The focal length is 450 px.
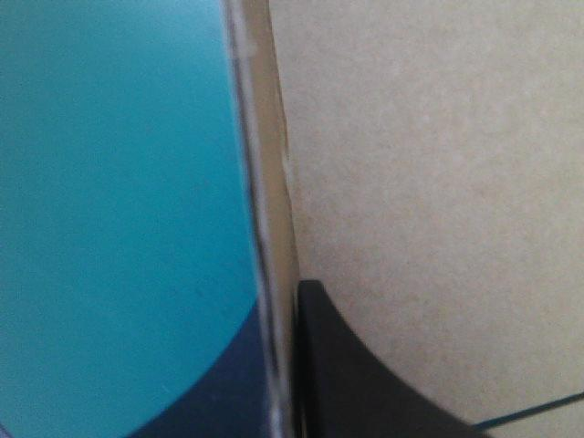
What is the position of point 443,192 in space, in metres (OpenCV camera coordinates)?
(0.077, -0.002, 0.225)

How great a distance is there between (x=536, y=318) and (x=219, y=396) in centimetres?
19.8

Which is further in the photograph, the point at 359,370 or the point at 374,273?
the point at 374,273

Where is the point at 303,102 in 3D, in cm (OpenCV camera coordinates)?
(0.8, -5.2, 24.9)

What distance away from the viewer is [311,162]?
9.96 inches

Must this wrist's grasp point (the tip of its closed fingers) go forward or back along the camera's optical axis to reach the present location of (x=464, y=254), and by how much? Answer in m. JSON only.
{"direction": "forward", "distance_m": 0.105}

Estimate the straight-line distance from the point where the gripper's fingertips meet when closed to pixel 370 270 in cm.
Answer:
13.6

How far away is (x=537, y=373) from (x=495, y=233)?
0.234ft

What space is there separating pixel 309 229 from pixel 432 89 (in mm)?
99

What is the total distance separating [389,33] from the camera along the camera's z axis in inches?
8.87

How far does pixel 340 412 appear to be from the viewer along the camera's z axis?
0.063 m

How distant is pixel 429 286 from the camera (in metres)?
0.235

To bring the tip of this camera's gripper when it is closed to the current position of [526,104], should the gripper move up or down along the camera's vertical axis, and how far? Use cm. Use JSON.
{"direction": "up", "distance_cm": 7.3}

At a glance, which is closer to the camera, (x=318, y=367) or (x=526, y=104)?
(x=318, y=367)

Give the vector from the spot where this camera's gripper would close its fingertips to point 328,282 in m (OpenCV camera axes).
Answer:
(0.021, 0.018, 0.139)

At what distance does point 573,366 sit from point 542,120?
11.6cm

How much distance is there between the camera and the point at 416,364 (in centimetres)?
24.6

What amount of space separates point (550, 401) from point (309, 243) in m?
0.141

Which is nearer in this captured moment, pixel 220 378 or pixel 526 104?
pixel 220 378

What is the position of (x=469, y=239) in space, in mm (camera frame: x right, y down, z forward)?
(89, 21, 224)

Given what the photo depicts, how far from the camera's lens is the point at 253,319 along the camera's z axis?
0.311 feet

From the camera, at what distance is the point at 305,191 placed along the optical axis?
255 mm

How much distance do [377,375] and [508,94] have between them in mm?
176

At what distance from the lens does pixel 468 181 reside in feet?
0.721

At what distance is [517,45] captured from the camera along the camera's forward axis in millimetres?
203
